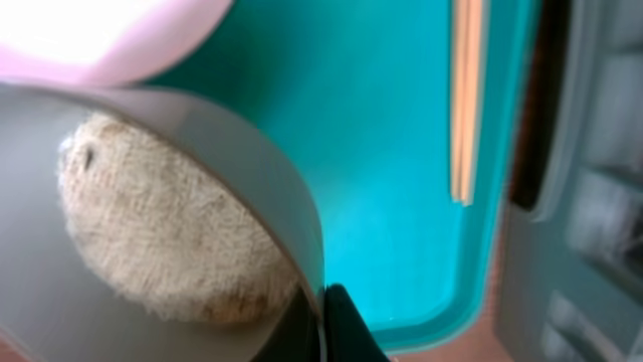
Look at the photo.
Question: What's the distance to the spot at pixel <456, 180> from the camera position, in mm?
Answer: 206 mm

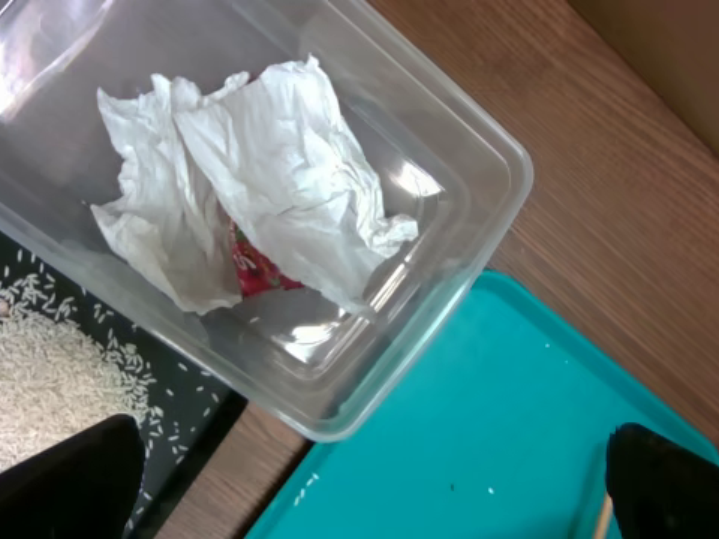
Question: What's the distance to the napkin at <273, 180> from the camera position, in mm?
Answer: 299 mm

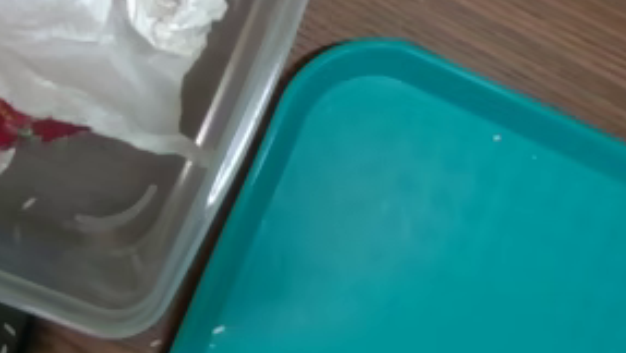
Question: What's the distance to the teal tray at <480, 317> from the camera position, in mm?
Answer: 346 mm

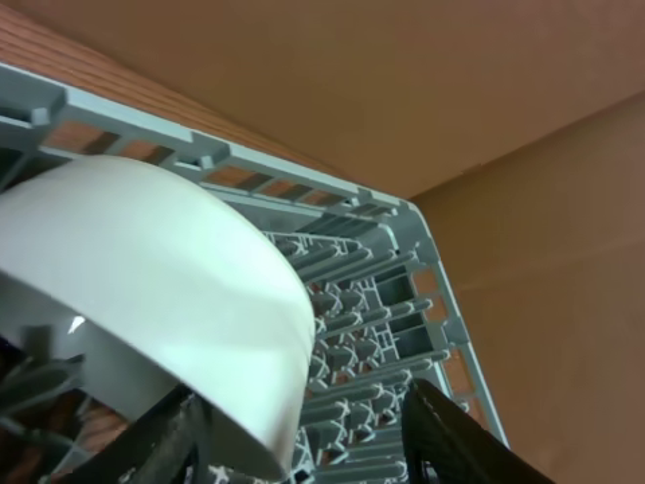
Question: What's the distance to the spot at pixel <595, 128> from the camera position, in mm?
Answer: 639 mm

